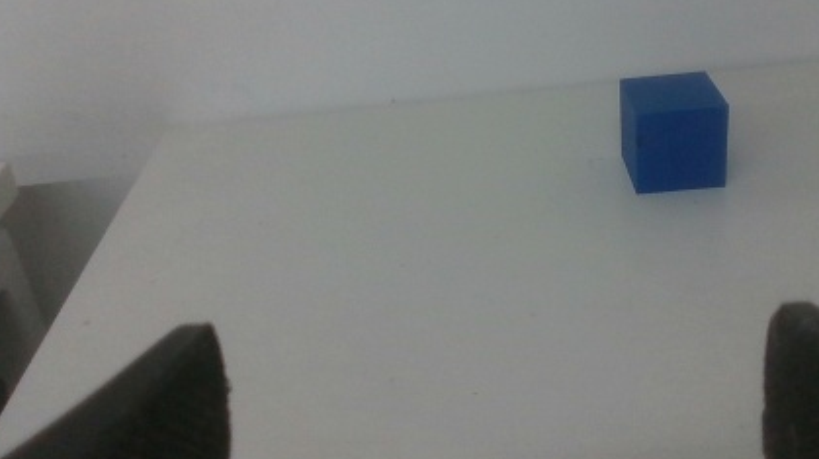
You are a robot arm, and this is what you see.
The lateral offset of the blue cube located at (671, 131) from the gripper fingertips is 4 inches right.
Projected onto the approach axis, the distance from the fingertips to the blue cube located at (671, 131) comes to 14 inches.
